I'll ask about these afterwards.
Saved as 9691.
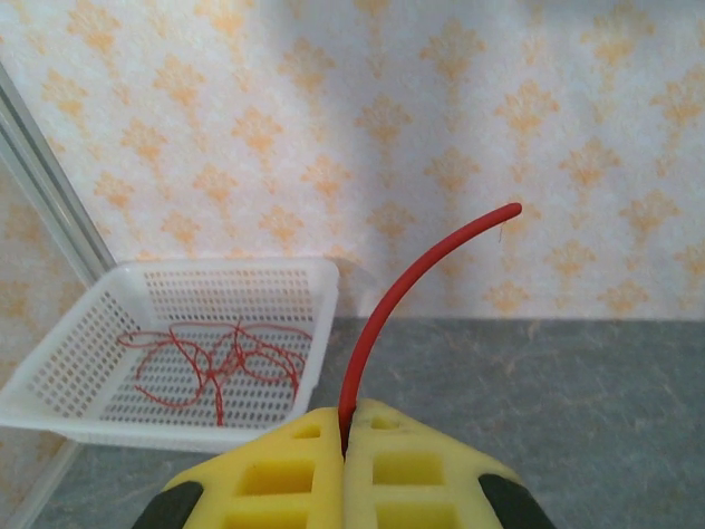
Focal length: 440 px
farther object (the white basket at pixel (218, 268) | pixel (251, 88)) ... white basket at pixel (218, 268)
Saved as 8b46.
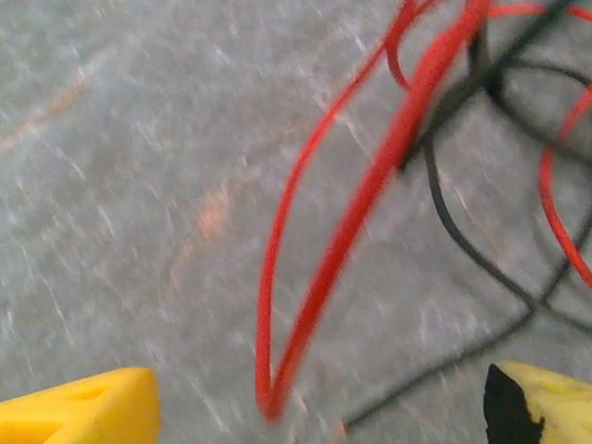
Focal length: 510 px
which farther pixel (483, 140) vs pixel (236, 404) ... pixel (483, 140)
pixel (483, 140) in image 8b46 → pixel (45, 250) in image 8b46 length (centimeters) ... 16.9
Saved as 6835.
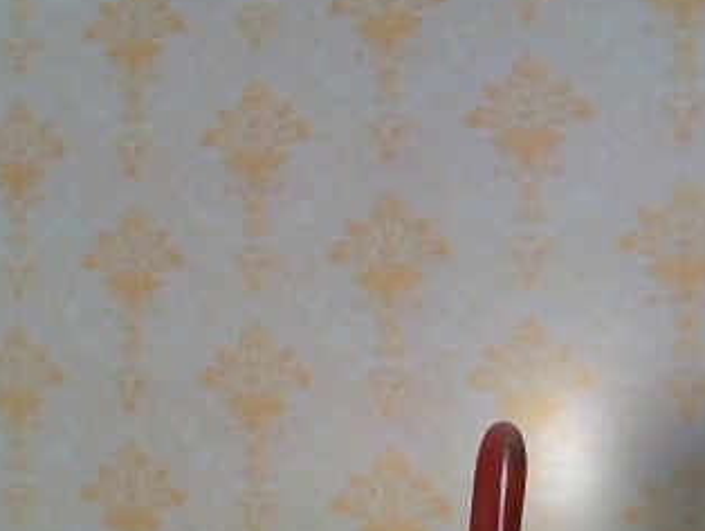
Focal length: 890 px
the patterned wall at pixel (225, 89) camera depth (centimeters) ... 47.3
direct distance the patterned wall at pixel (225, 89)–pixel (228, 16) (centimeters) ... 3.7
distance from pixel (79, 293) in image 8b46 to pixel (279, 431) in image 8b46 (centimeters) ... 8.8
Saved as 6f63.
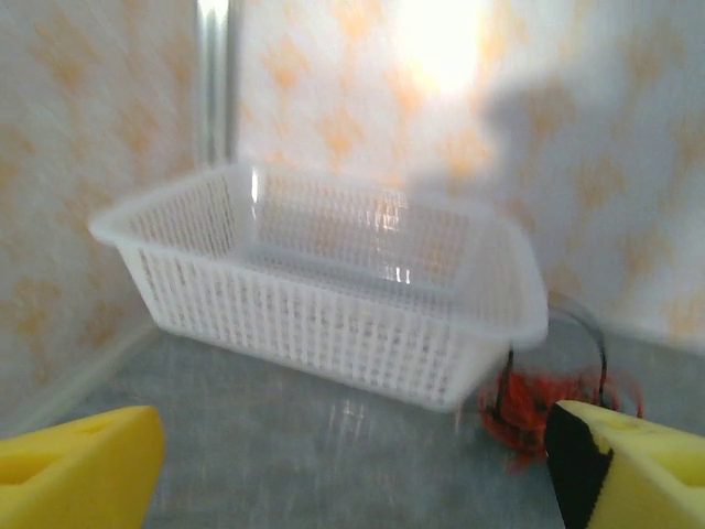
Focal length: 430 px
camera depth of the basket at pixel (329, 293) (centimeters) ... 28.3
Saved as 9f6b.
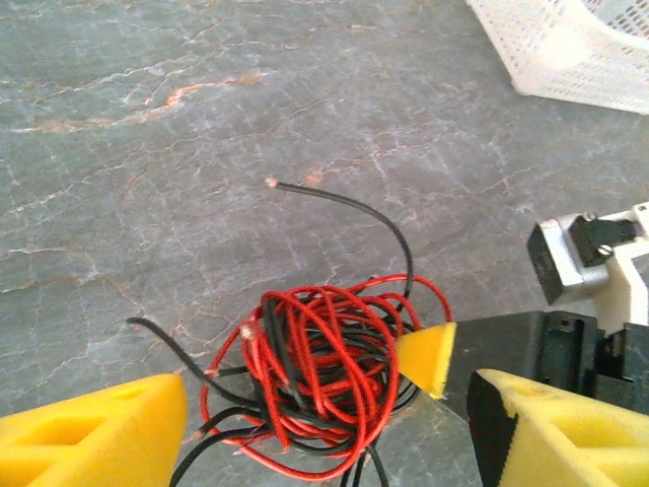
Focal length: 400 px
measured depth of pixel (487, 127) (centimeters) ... 40.5
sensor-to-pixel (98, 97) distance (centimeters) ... 26.1
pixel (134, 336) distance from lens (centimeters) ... 20.4
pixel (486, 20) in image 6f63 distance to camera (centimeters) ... 42.2
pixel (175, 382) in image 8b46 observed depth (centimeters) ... 16.5
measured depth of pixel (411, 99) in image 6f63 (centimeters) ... 46.9
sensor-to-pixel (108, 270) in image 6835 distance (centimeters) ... 49.3
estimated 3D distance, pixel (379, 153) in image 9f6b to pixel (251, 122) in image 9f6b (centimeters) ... 10.7
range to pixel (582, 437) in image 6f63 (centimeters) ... 8.0
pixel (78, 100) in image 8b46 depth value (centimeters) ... 22.8
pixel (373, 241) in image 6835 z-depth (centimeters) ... 43.7
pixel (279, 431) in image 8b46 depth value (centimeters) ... 15.3
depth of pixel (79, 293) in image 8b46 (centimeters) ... 18.6
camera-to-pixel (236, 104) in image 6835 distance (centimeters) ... 47.0
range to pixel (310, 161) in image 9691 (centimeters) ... 50.3
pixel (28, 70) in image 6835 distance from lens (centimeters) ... 51.9
